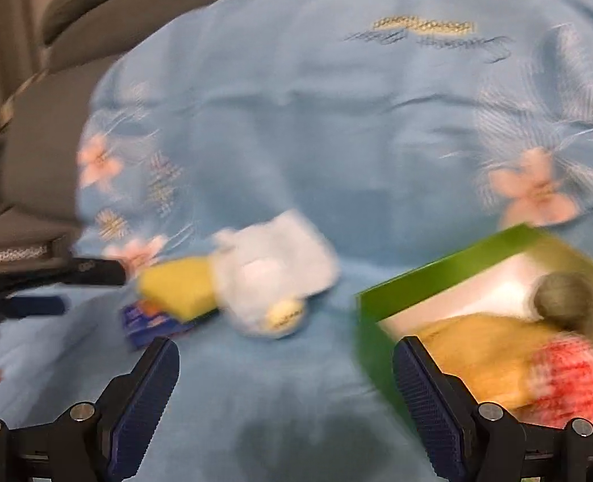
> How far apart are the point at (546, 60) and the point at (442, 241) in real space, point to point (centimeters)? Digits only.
21.5
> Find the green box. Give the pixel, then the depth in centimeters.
(409, 308), 25.6cm
